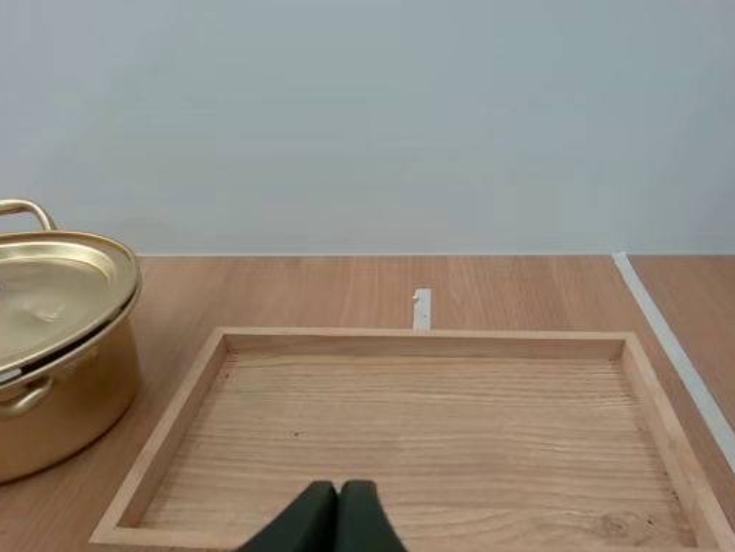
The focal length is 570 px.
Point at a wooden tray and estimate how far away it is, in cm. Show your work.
Position in the image: (534, 467)
Edges: (142, 451), (699, 469)
Size in pixels = √((699 - 142)² + (469 - 451)²) = 557 px
Actual size ≈ 25.9 cm
Distance = focal length × actual size / size in pixels = 570 × 25.9 / 557 = 26.5 cm
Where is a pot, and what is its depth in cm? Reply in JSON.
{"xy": [39, 370], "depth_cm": 25.0}
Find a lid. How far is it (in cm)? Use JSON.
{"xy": [64, 283], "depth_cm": 31.1}
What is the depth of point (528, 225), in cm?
46.3
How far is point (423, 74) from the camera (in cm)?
39.8
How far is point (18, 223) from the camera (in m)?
0.485
